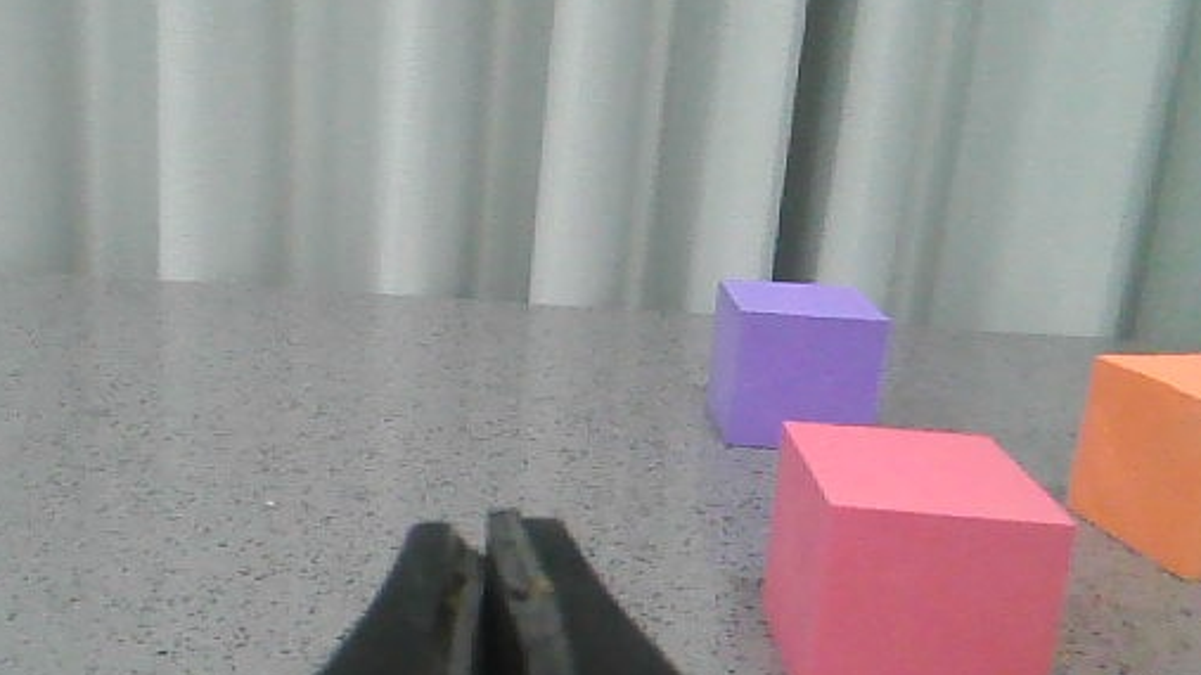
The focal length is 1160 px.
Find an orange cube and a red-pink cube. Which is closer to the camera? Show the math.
Orange cube: at (1161, 460), depth: about 40.3 cm
Red-pink cube: at (915, 576), depth: about 29.1 cm
Depths: 29.1 < 40.3
Closer: red-pink cube
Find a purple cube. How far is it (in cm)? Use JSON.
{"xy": [801, 358], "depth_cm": 48.0}
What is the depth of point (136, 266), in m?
0.74
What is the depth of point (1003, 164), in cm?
71.8
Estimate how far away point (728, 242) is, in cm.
71.5
